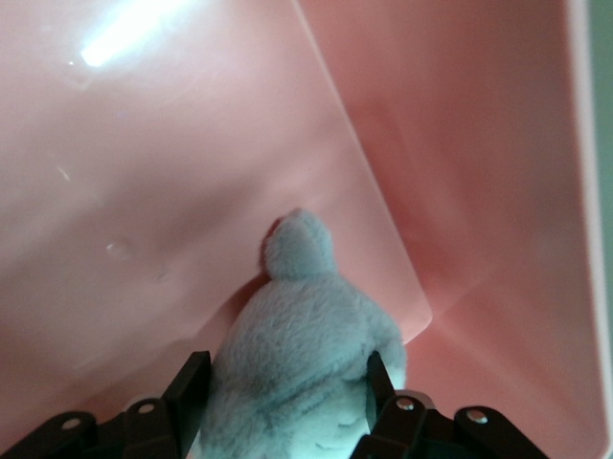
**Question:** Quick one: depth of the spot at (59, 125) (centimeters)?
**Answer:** approximately 12.4 cm

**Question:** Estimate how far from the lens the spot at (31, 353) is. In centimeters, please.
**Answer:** approximately 14.8 cm

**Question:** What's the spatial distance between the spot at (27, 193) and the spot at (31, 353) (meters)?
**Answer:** approximately 0.067 m

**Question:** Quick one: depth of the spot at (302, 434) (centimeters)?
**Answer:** approximately 12.8 cm

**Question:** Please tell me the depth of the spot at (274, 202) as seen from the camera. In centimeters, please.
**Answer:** approximately 16.4 cm

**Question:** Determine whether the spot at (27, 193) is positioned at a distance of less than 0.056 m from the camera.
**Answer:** no

